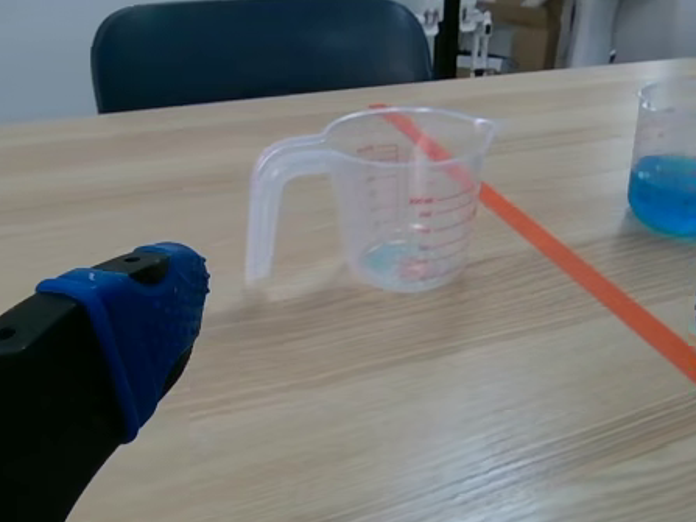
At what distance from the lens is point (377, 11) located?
832mm

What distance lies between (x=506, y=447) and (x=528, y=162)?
0.330 metres

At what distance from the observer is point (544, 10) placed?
2.446 meters

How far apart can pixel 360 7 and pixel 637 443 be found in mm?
722

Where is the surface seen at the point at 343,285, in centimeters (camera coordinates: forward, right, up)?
(36.4, -0.2, -1.5)

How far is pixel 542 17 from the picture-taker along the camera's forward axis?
2.464 metres

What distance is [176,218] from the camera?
0.442 m

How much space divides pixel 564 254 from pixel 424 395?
166 mm

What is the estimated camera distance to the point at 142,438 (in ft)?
0.869

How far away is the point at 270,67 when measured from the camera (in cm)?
81.8

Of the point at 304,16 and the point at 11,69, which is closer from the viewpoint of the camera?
the point at 304,16

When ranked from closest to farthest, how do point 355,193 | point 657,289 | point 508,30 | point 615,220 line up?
point 355,193 < point 657,289 < point 615,220 < point 508,30

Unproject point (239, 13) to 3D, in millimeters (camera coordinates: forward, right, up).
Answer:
(799, -137, 315)

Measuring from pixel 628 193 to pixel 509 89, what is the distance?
0.331m

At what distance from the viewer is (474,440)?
25.8 cm

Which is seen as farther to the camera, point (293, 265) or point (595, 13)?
point (595, 13)

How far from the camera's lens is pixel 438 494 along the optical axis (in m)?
0.234

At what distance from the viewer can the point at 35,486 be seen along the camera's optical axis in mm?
81

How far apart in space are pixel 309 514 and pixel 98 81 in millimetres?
654

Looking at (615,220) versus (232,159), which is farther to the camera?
(232,159)

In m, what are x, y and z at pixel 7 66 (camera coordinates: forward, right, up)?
(1.852, -0.980, 0.561)

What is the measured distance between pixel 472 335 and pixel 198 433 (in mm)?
145

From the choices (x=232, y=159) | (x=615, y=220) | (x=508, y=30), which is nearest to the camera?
(x=615, y=220)
